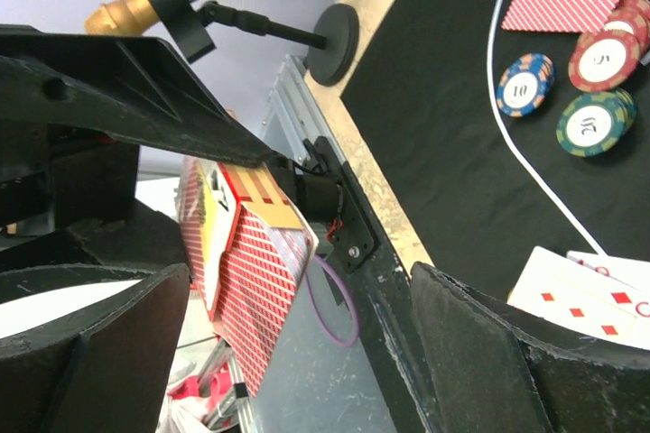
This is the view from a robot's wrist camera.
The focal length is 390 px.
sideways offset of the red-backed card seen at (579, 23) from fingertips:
Right 0.199 m
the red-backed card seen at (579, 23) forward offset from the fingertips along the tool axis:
0.207 m
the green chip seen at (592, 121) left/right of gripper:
Right
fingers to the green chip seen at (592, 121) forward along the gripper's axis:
0.142 m
